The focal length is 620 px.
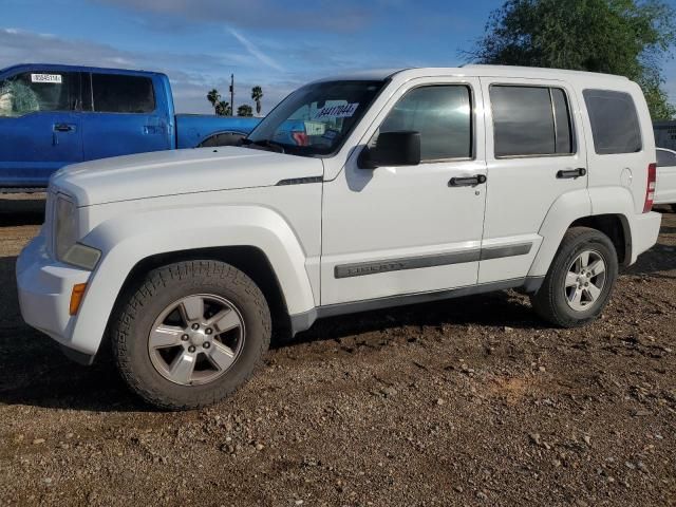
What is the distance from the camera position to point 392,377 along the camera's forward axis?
395 cm

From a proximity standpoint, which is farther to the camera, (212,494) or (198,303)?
(198,303)

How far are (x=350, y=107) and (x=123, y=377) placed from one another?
2.10 m

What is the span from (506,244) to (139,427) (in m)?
2.65

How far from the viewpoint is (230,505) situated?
2.63m

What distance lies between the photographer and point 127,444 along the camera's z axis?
121 inches

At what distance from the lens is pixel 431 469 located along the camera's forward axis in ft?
9.62

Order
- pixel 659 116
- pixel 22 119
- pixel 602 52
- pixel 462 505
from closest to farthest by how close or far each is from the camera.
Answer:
pixel 462 505 < pixel 22 119 < pixel 602 52 < pixel 659 116

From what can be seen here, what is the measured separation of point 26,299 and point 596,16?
26.9 metres

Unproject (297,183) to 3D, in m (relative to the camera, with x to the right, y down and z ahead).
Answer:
(-0.23, -0.40, 3.53)

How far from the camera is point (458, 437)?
3.23 meters

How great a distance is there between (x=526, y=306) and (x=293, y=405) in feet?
9.14

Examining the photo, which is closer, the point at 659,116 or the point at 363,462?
the point at 363,462

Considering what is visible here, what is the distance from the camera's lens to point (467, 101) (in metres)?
4.16

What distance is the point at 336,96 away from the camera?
4.19 meters

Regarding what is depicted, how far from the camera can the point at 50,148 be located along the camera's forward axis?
870 centimetres

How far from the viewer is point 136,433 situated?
10.4ft

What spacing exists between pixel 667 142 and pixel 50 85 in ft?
74.1

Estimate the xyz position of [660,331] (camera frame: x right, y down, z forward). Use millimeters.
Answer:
(2563, 617, 4949)

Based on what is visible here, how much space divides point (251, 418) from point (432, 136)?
6.83 ft

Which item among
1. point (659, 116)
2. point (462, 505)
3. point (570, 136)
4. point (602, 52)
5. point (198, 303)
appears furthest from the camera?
point (659, 116)

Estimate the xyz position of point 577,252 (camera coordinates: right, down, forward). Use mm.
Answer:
(1837, -4, 4785)

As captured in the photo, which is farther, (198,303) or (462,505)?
(198,303)
